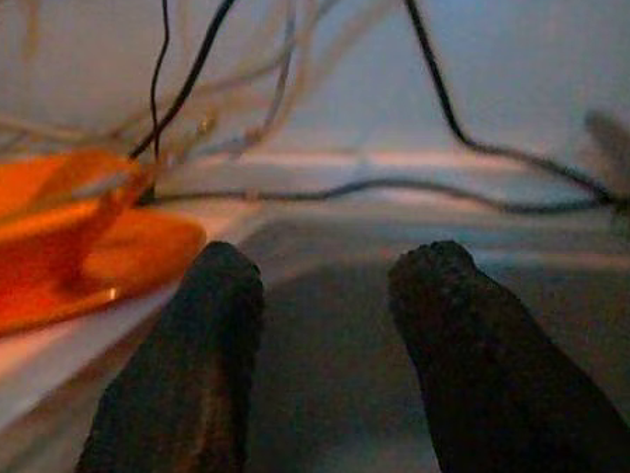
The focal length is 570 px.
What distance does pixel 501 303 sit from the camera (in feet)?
0.26

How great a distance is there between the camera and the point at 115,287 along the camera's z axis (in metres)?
0.30

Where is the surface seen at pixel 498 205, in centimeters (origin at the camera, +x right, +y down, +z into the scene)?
(13.1, -2.2, 40.9)

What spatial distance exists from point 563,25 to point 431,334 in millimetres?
352

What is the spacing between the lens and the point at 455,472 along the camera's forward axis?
79mm

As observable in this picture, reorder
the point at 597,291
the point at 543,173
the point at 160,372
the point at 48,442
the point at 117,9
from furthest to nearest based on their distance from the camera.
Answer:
the point at 117,9, the point at 543,173, the point at 597,291, the point at 48,442, the point at 160,372

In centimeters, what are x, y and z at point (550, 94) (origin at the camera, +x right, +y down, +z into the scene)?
(15.9, -9.6, 38.7)

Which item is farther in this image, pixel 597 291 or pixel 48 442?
pixel 597 291

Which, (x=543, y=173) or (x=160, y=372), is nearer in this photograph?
(x=160, y=372)

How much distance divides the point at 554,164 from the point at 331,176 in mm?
165

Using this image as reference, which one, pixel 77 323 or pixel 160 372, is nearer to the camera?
pixel 160 372

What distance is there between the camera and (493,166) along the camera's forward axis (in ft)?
1.35

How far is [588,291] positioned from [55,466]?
0.29 m

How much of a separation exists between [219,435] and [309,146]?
41.1cm

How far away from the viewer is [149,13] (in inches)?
18.12

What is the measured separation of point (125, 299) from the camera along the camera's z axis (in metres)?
0.31

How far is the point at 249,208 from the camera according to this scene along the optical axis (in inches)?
17.77

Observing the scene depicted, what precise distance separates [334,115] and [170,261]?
187 mm

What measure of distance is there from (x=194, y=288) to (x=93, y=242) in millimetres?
234

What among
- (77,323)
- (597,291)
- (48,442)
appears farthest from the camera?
(597,291)

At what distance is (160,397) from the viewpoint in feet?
0.20

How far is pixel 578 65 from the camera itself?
0.38m

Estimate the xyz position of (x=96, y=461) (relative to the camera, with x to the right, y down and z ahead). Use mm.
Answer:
(-23, 24, 59)
